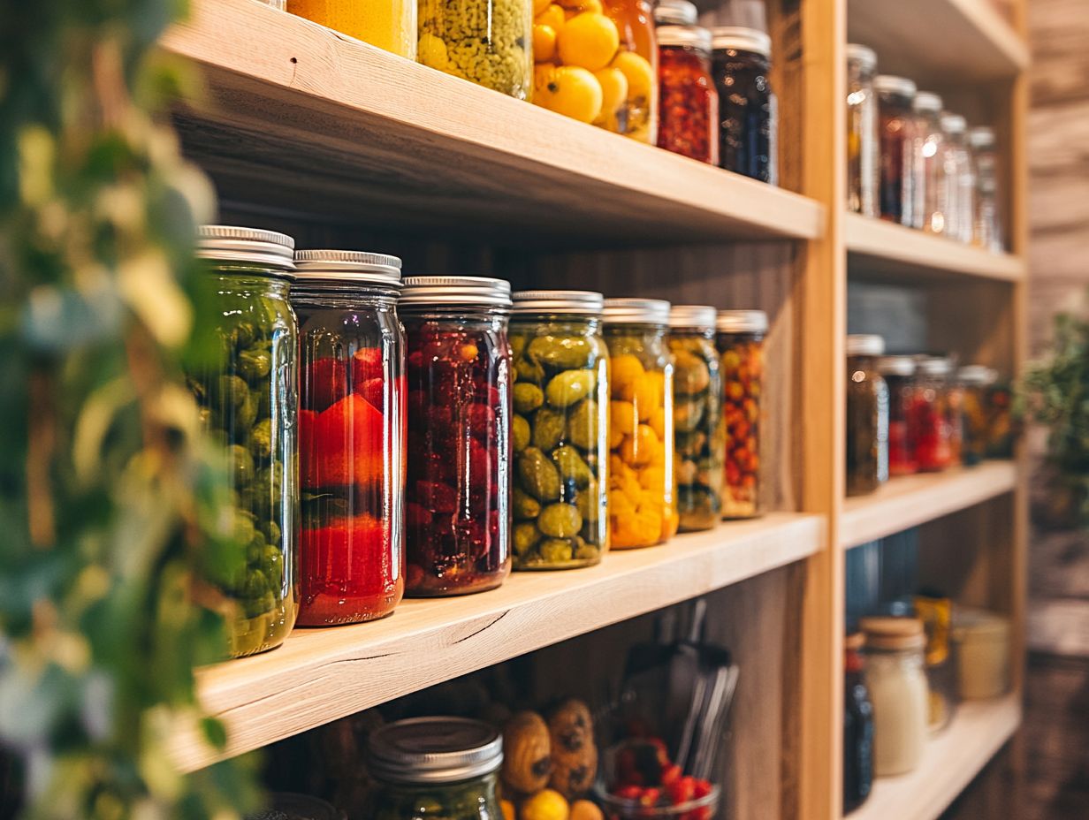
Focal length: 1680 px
Does the camera see the glass mason jar near 254,425 from a shorter distance than the silver metal jar lid near 433,750? Answer yes or no.
Yes
Can you tell how far the surface at 232,361 is from the camera (mm)? Number only.
895
Out of the jar of orange fruit near 639,425 and the surface at 45,555, which is closer in?
surface at 45,555
Is the surface at 830,526 more than 3500 mm from where the picture was taken? Answer yes or no.
No
Need the closer of the jar of dark preserves near 456,434 and the surface at 809,134 to the camera.
jar of dark preserves near 456,434
